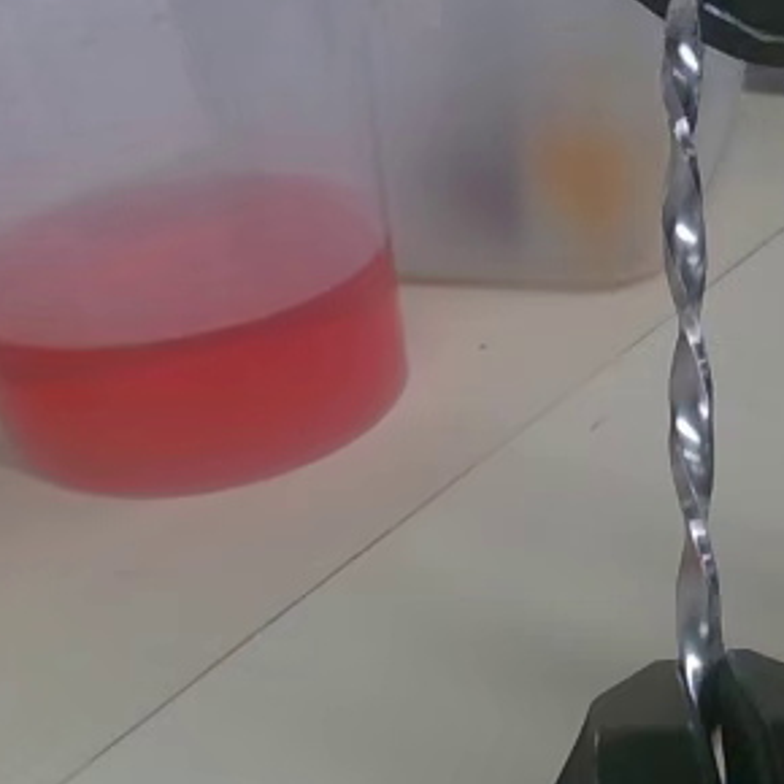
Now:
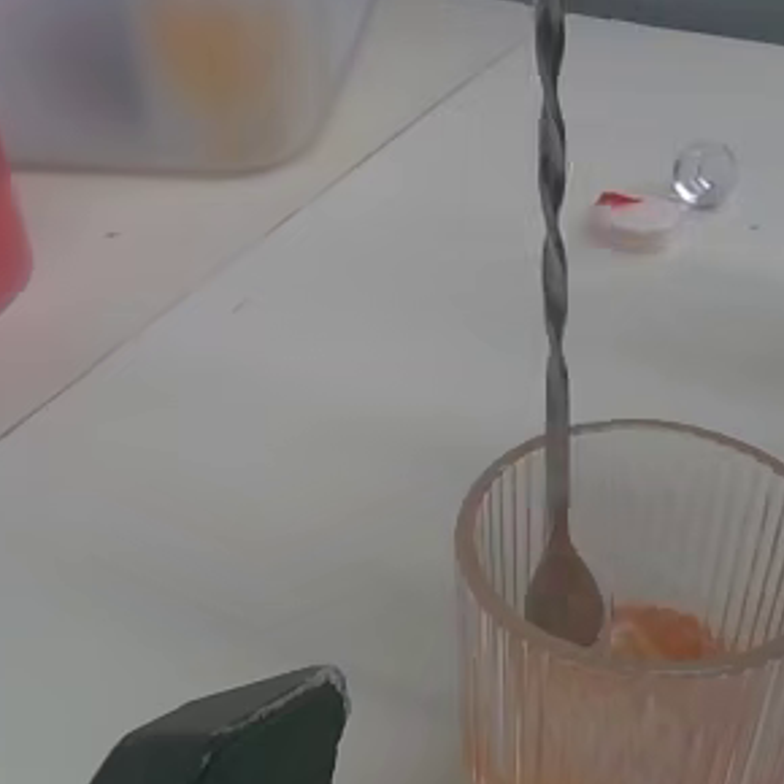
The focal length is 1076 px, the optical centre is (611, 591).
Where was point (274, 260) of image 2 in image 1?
[631, 375]
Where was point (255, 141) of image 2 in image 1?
[621, 257]
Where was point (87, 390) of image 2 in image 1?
[449, 501]
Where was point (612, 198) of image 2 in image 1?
out of view
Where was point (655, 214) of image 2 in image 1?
out of view
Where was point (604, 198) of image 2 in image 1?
out of view
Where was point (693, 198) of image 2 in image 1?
out of view
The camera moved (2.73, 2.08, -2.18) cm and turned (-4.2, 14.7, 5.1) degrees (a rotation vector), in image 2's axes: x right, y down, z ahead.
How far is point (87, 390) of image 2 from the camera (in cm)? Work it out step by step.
In image 1: (449, 501)
Lens distortion: small
Corrected for the turn = (449, 501) rotated by (4.2, -14.7, -5.1) degrees = (134, 440)
Parallax in y = 440 - 390 = 50 px
Pixels from centre = 440 - 591 = -151 px
Depth = (focal length * move down - pixels from centre * move ahead) / parallax = (1076 * 2.08 - (-151) * (-2.18)) / 50 = (2238.08 - 329.18) / 50 = 1908.9 / 50 = 38.2 cm
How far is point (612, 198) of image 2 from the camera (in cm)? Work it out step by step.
In image 1: out of view, so can't triangulate
Estimated depth ≈ 46.5 cm
